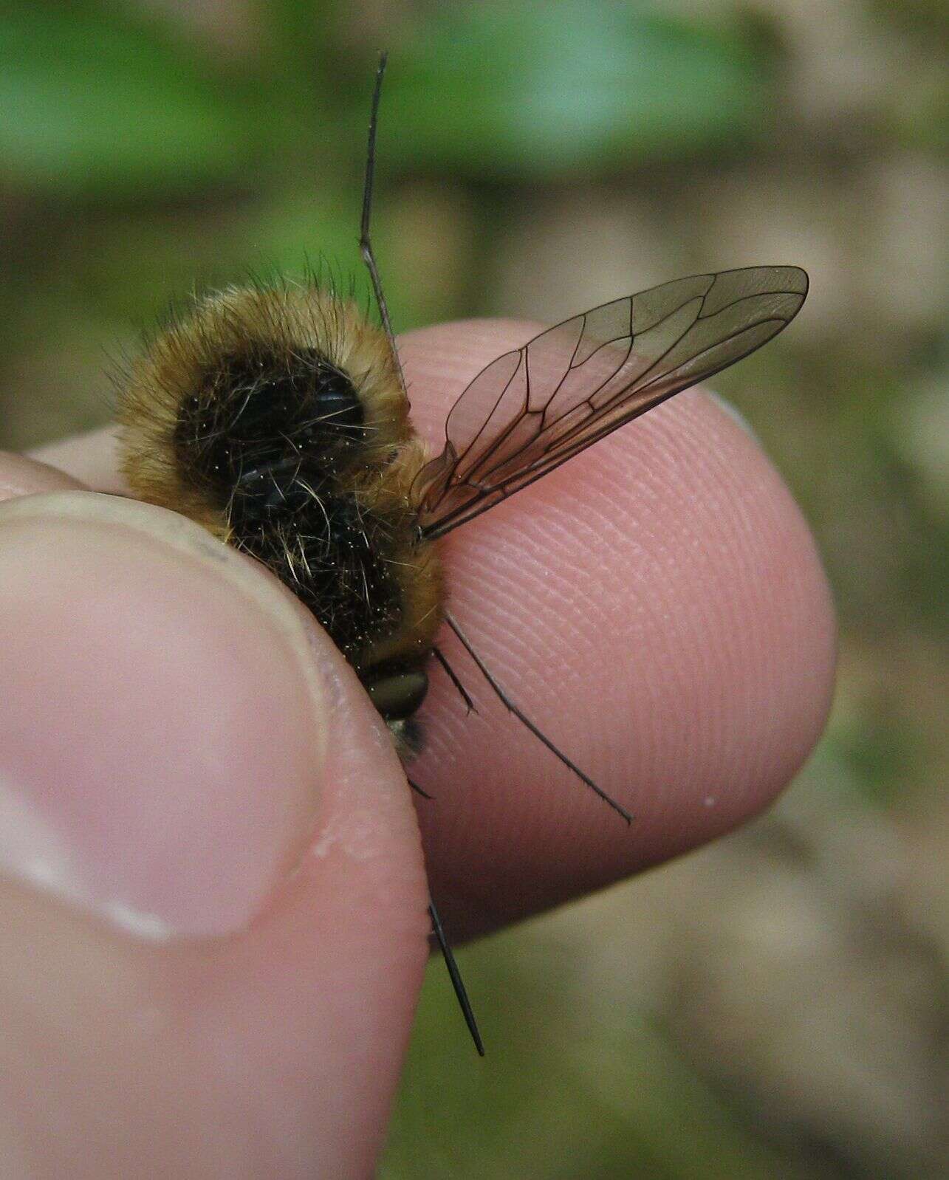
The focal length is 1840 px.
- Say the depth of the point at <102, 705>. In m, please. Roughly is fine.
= 0.04
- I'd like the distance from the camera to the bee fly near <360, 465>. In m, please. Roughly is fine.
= 0.05
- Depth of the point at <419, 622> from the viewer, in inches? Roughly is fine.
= 2
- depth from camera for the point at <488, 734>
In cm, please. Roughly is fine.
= 6
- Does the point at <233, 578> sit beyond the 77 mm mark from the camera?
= no
